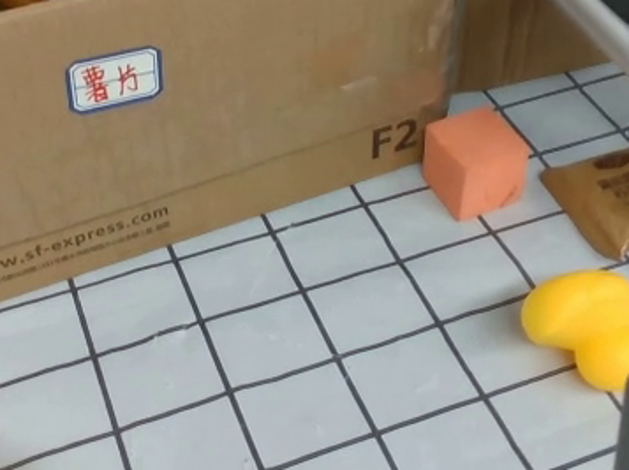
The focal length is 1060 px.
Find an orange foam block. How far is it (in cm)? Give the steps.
Location: (474, 164)
Opposite edges: (427, 180), (524, 143)
Apparent size = sqrt((524 - 427)^2 + (180 - 143)^2) = 104 px
Real size: about 5.0 cm
Depth = focal length * real size / apparent size = 1060 * 5.0 / 104 = 51.0 cm
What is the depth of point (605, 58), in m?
0.594
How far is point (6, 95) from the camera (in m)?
0.394
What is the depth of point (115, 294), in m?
0.483
